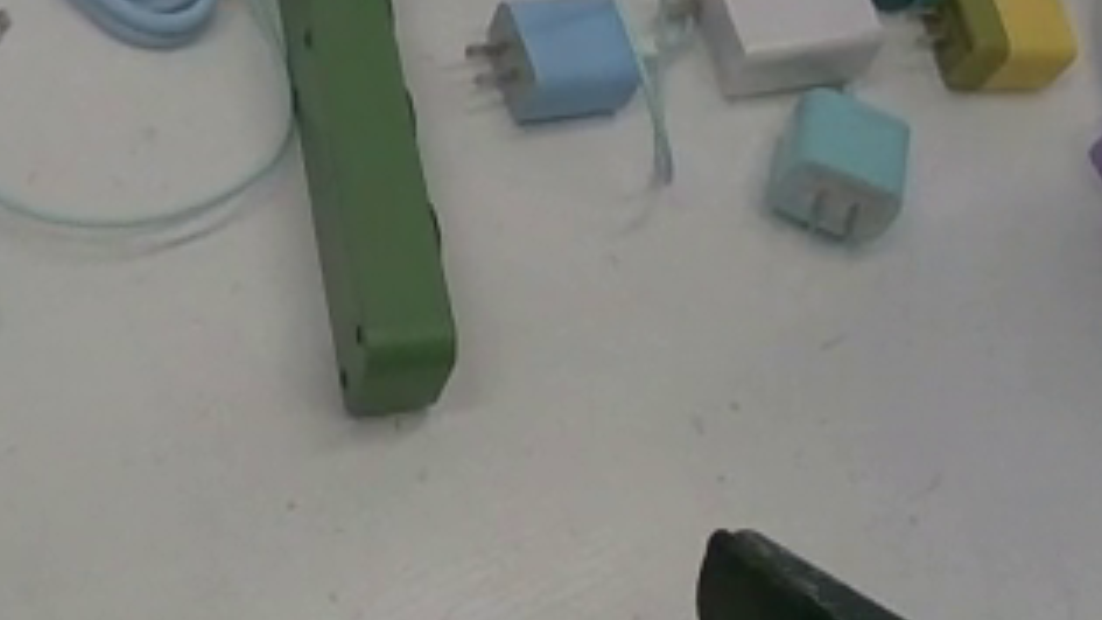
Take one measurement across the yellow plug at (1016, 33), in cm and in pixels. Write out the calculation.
Real size ≈ 4.9 cm
Endpoints: (939, 33), (1072, 33)
Apparent size = 1072 - 939 = 133 px
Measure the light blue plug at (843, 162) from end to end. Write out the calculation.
Real size ≈ 4.9 cm
Endpoints: (820, 232), (863, 103)
Apparent size = sqrt((863 - 820)^2 + (232 - 103)^2) = 136 px
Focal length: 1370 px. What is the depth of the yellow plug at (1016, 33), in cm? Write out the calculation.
Distance = focal length * real size / apparent size = 1370 * 4.9 / 133 = 50.5 cm
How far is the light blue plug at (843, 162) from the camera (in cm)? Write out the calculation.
Distance = focal length * real size / apparent size = 1370 * 4.9 / 136 = 49.4 cm
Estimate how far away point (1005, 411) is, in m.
0.474
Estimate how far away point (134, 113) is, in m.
0.478
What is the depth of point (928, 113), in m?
0.530
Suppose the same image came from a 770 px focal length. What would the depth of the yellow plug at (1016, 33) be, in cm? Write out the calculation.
Distance = focal length * real size / apparent size = 770 * 4.9 / 133 = 28.4 cm
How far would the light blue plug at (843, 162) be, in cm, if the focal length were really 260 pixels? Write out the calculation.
Distance = focal length * real size / apparent size = 260 * 4.9 / 136 = 9.4 cm
